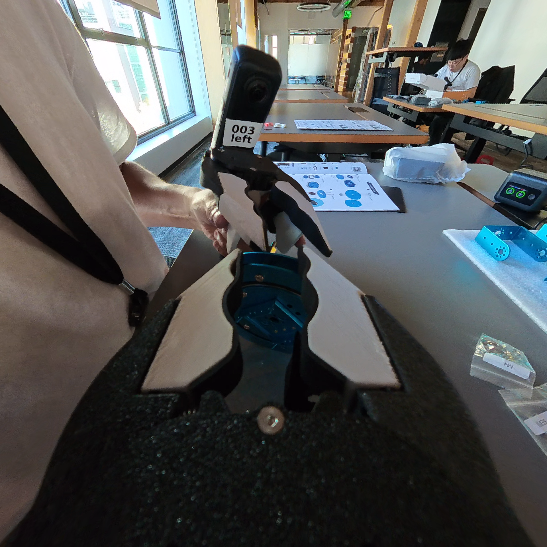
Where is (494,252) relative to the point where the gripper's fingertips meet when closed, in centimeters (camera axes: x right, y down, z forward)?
(32.1, -1.6, 18.0)

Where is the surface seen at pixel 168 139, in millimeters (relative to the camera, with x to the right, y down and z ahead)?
(-1306, -1668, 2855)

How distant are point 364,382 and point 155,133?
3794mm

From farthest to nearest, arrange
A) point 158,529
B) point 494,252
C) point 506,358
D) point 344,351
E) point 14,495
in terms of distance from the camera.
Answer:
point 494,252
point 506,358
point 14,495
point 344,351
point 158,529

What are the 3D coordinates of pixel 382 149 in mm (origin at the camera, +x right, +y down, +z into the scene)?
(494, -560, 1041)

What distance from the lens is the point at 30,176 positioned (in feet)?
0.494

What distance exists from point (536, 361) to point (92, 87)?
0.527 m

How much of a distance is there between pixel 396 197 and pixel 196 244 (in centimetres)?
42.5

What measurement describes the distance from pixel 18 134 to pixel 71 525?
0.701ft

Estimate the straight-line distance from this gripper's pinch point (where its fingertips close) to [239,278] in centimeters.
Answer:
4.8

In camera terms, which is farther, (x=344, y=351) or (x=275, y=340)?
(x=275, y=340)

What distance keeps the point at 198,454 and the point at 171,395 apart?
0.063 ft

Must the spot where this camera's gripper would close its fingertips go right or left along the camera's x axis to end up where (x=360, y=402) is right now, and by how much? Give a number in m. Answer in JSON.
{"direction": "right", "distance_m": 0.024}

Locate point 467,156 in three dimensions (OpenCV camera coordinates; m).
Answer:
(1.675, -1.013, 1.982)

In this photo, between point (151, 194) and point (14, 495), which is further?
point (151, 194)

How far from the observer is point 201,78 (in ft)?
12.802

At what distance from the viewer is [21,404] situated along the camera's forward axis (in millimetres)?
133

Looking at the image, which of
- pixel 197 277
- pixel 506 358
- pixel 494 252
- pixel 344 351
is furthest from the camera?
pixel 494 252

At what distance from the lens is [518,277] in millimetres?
302

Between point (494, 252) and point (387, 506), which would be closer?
point (387, 506)

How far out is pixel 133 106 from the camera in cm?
264.0

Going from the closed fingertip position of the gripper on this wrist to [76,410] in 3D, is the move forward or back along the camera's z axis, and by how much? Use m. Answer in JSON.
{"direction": "back", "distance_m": 0.095}

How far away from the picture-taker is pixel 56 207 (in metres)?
0.164

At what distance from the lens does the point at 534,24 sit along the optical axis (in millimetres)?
3705

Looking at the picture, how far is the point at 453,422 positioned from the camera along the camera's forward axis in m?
0.054

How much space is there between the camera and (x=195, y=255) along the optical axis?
34.7 centimetres

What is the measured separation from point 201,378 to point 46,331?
15.6 cm
